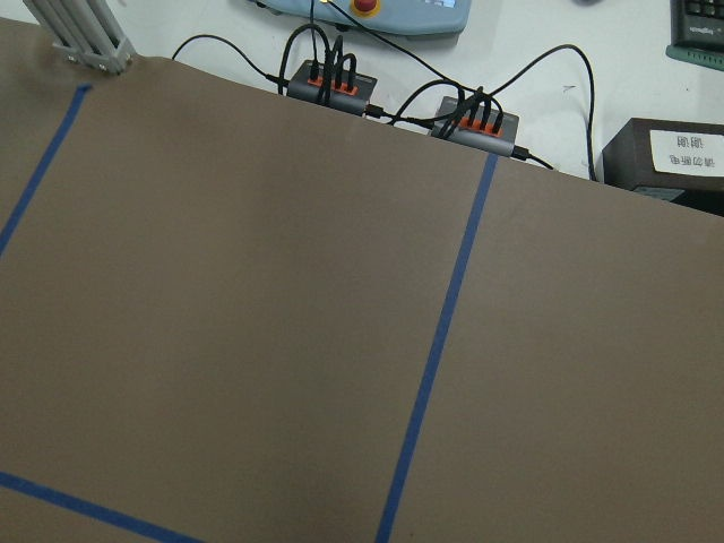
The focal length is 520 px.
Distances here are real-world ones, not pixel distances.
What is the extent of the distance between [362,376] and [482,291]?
129 millimetres

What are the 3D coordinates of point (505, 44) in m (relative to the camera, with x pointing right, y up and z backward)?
(0.179, 0.284, -0.660)

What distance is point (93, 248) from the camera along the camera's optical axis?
0.47 m

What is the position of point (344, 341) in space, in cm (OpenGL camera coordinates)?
(-1.6, -6.1, -44.7)

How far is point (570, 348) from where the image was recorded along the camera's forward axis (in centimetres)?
44.9

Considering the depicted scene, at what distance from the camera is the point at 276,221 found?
1.567 ft

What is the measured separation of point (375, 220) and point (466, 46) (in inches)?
12.50

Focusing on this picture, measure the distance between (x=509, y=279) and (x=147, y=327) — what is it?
0.32 meters

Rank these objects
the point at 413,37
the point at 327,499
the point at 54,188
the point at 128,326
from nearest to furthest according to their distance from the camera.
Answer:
1. the point at 327,499
2. the point at 128,326
3. the point at 54,188
4. the point at 413,37

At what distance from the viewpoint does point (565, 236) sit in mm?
477

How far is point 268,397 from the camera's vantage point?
0.43 meters

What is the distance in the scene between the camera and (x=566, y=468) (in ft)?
1.38

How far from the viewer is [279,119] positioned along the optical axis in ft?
1.67

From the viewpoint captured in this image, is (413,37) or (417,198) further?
(413,37)

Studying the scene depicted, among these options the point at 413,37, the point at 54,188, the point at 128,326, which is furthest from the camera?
the point at 413,37

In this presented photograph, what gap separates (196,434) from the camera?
1.389ft

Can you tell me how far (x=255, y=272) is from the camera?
0.46 meters

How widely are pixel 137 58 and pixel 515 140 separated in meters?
0.41

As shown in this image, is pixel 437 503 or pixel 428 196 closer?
pixel 437 503

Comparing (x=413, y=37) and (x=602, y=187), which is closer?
(x=602, y=187)

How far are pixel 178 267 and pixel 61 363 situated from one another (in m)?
0.12

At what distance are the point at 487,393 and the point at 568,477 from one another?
9.0 cm

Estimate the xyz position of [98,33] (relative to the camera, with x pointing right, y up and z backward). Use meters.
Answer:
(-0.237, 0.212, -0.468)
